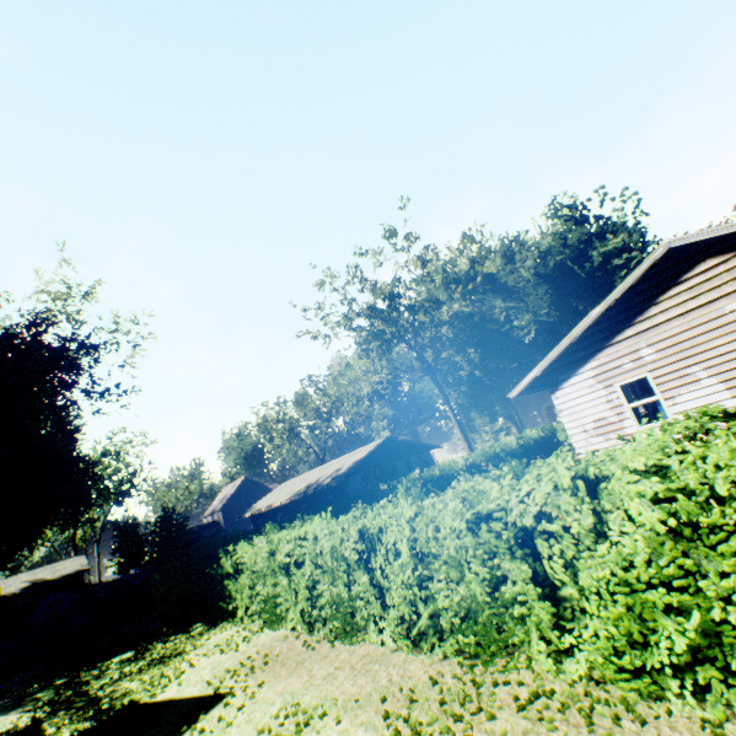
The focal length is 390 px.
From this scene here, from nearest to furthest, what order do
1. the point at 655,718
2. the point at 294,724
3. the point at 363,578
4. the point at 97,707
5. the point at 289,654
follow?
the point at 655,718 < the point at 294,724 < the point at 363,578 < the point at 289,654 < the point at 97,707

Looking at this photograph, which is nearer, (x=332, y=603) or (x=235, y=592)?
(x=332, y=603)

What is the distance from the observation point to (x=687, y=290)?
1101cm

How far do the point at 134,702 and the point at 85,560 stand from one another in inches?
2268

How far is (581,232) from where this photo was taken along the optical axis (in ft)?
198

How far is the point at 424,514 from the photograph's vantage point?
674 centimetres

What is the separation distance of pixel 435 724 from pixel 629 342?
11.8 metres

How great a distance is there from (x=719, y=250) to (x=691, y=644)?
11.0 m

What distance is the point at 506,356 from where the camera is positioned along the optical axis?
6959 cm

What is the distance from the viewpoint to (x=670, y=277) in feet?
37.1

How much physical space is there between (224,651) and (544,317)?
199ft

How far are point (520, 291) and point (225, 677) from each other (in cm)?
6403

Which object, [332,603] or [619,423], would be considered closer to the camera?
[332,603]

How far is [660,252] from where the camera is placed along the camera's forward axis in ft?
36.1

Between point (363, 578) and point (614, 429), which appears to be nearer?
point (363, 578)

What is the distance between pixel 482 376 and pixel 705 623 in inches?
2649

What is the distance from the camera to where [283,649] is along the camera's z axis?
8762 millimetres

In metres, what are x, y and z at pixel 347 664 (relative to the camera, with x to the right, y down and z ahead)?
(-0.36, 5.28, 6.92)

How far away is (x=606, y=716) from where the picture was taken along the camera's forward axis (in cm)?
375

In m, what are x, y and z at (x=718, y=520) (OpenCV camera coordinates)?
(3.10, 1.35, 3.39)

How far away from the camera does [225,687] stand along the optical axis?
25.3 ft

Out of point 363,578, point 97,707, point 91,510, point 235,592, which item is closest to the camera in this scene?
point 363,578

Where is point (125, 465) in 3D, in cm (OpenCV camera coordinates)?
(-3971, 1601, 6517)
